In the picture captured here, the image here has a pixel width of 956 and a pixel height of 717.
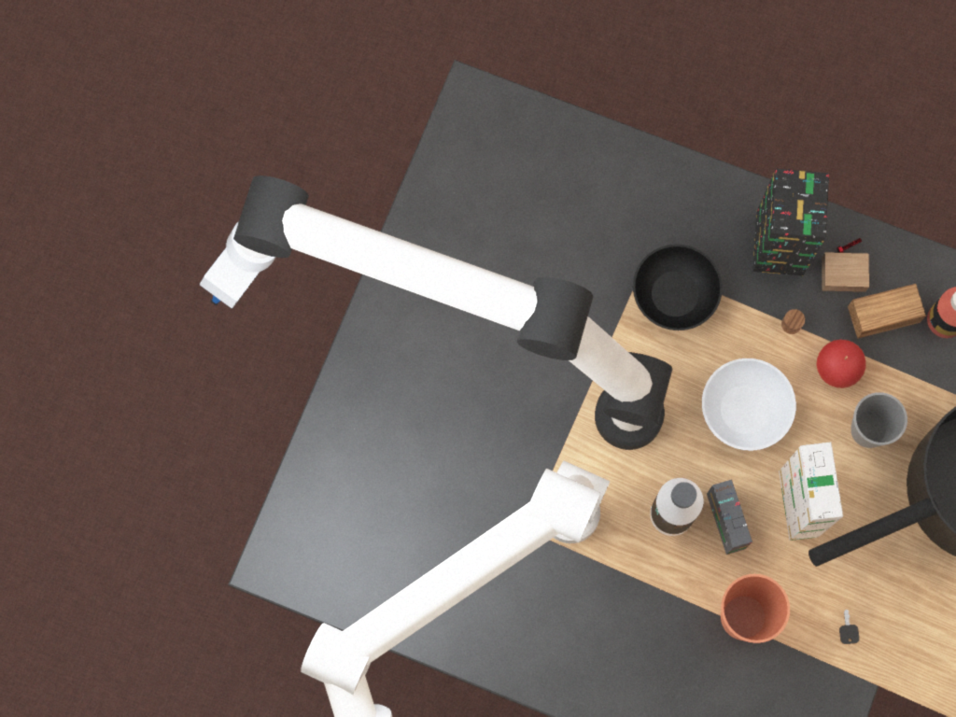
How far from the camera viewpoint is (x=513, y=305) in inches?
84.20

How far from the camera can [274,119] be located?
11.303ft

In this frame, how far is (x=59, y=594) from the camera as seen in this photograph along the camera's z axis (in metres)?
3.26

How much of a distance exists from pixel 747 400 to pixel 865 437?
166 mm

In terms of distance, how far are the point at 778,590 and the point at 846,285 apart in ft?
1.40

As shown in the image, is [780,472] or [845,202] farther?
[845,202]

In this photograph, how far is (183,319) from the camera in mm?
3364

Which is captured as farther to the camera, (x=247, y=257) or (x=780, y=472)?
(x=780, y=472)

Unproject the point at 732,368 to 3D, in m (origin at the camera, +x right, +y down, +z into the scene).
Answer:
(0.326, 0.013, 2.521)

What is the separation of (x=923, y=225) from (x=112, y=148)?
1417 millimetres

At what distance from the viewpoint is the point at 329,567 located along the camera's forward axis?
98.07 inches

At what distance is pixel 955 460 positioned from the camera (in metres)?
2.51

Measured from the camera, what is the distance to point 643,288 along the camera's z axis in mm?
2557

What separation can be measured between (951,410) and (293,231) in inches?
33.27

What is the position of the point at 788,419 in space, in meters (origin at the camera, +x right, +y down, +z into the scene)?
(0.395, 0.078, 2.503)

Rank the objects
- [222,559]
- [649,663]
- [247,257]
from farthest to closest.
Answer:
[222,559]
[649,663]
[247,257]

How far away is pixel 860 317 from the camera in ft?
8.28
